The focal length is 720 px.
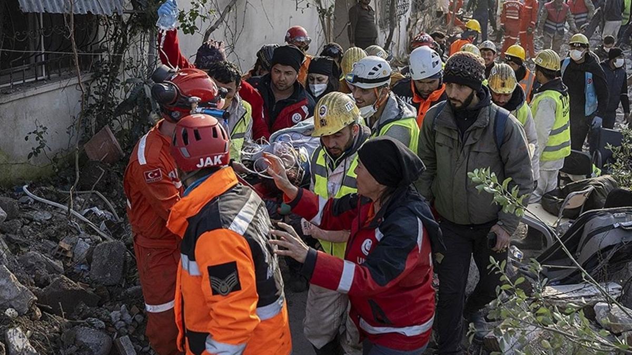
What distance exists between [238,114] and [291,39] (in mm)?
2506

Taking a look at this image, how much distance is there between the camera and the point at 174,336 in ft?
13.9

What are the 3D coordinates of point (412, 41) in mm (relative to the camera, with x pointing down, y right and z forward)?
(-1755, 1244, 9328)

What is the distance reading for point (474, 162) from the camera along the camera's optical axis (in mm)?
4402

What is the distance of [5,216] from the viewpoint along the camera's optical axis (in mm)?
5434

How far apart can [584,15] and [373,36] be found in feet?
28.4

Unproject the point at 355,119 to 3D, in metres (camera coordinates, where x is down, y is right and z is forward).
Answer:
(-0.33, 0.22, 4.09)

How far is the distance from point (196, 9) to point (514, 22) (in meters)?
11.8

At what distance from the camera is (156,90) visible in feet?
12.8

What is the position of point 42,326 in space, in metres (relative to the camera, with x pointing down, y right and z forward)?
(0.96, -1.75, 4.61)

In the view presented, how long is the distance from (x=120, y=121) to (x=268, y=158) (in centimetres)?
348

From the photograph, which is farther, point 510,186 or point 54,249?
point 54,249

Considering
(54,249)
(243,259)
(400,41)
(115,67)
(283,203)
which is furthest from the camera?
(400,41)

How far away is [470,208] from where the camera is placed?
4504 millimetres

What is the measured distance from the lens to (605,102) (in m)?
9.39

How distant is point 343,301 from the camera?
3.99m

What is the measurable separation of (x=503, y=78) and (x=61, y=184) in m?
3.97

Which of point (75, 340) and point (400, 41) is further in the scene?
point (400, 41)

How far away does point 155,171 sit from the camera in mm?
4004

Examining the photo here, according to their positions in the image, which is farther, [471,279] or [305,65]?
[305,65]

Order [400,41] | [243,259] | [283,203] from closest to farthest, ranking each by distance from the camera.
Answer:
[243,259], [283,203], [400,41]

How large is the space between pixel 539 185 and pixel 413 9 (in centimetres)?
1225

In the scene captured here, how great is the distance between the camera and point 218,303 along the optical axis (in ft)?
9.07
